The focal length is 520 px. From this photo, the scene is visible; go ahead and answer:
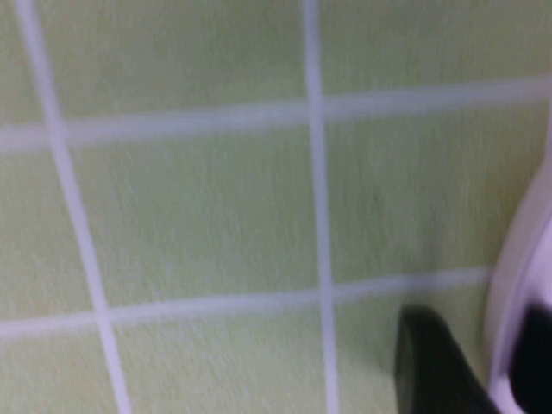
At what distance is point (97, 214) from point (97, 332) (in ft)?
0.090

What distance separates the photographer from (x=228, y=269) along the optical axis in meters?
0.110

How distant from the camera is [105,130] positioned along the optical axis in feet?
0.322

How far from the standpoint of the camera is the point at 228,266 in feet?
0.361

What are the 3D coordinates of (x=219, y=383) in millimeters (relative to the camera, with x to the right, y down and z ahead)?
(-12, 39, 120)

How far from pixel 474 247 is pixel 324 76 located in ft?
0.163

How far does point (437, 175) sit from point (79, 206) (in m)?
0.072

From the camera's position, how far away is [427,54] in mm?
98

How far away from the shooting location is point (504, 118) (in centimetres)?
10.3

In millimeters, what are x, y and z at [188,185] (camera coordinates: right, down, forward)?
(-17, -6, 103)

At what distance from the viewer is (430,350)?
9.0 cm

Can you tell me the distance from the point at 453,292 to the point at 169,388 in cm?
6.8

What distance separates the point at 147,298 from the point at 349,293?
44 millimetres

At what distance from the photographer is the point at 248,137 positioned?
0.101 meters

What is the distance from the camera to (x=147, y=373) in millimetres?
118

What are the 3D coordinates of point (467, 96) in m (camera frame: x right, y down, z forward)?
(0.037, -0.023, 0.101)

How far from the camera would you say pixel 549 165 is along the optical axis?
106 mm
